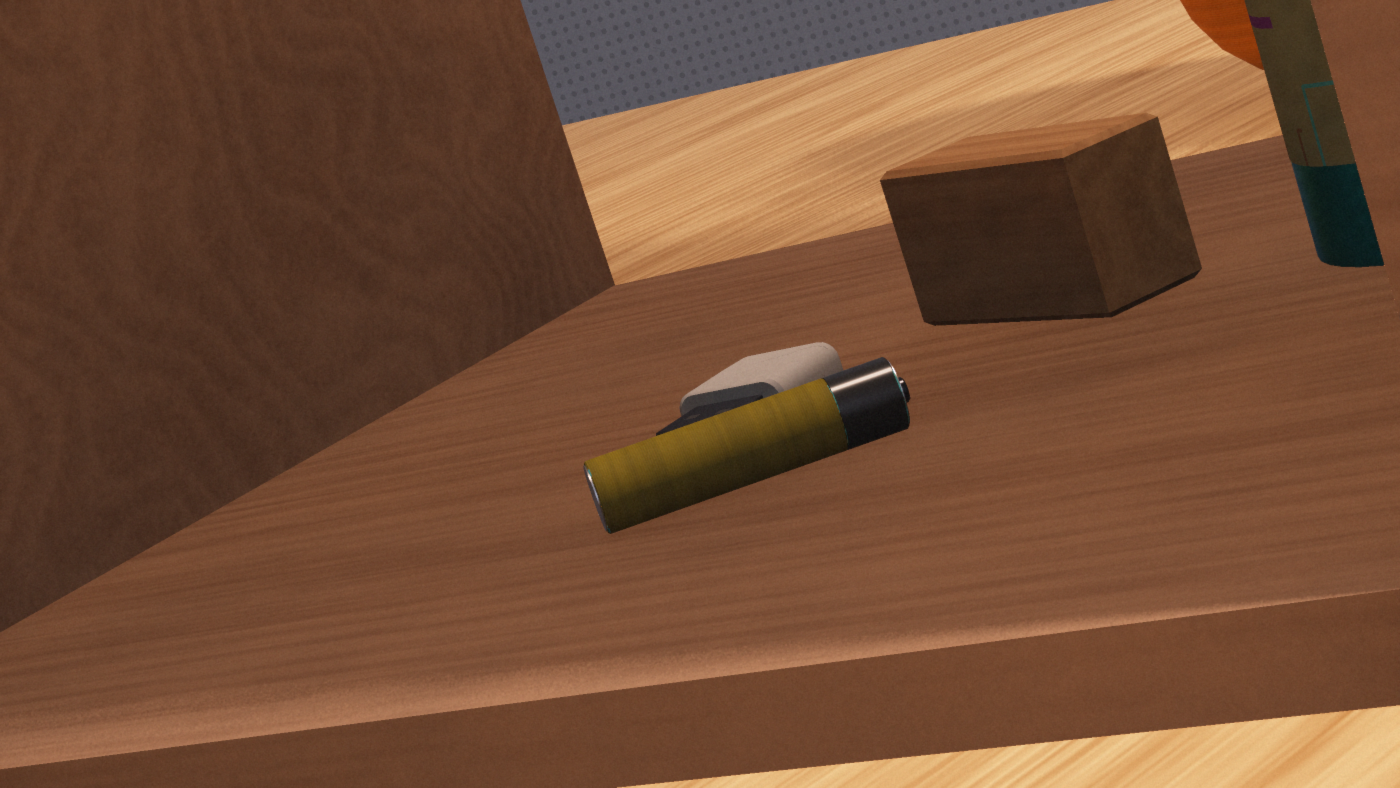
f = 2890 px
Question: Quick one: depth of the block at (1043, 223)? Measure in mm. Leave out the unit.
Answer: 428

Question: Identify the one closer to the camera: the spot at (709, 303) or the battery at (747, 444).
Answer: battery at (747, 444)

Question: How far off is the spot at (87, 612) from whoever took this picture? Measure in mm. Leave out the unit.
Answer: 455

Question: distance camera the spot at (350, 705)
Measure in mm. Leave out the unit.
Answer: 348

